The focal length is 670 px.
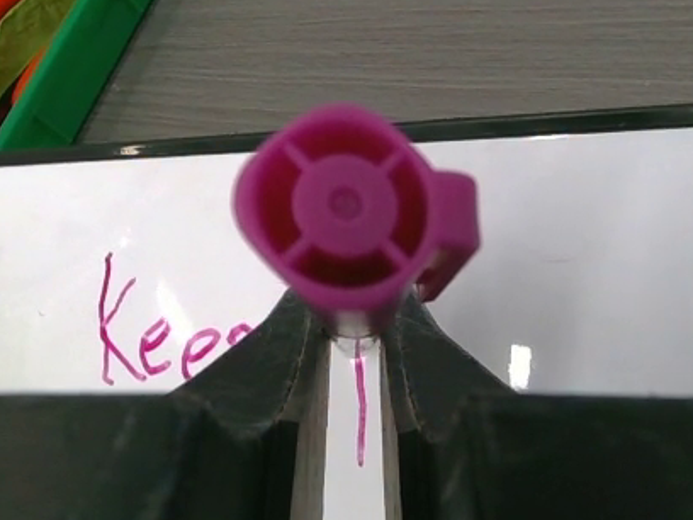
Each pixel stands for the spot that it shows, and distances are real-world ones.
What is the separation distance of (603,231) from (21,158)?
0.201 meters

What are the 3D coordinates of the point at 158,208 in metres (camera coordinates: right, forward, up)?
(-0.062, 0.222, 0.017)

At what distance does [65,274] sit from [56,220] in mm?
20

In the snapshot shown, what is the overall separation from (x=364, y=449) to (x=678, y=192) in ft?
0.388

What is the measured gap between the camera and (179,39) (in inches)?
20.08

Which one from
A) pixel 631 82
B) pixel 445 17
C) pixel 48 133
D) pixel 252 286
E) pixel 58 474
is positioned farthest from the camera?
pixel 48 133

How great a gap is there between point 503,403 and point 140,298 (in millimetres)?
213

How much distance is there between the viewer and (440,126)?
178 millimetres

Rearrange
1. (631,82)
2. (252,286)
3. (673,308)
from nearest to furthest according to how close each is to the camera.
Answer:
(673,308), (252,286), (631,82)

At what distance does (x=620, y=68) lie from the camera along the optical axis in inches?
14.55

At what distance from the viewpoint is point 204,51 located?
0.495 meters

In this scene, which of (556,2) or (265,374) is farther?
(556,2)

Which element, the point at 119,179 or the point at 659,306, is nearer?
the point at 659,306

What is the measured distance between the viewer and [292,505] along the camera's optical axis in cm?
6.3

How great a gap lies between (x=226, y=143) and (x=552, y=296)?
0.107 metres

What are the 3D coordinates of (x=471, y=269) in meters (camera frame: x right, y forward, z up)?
(0.035, 0.184, -0.002)

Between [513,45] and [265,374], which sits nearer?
[265,374]

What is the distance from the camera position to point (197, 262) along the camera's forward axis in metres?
0.220

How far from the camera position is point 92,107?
1.683 ft

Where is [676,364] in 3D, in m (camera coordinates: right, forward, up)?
(0.084, 0.168, -0.026)

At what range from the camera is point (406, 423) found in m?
0.068

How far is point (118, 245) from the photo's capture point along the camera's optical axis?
23.2 cm

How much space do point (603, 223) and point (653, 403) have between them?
0.142m
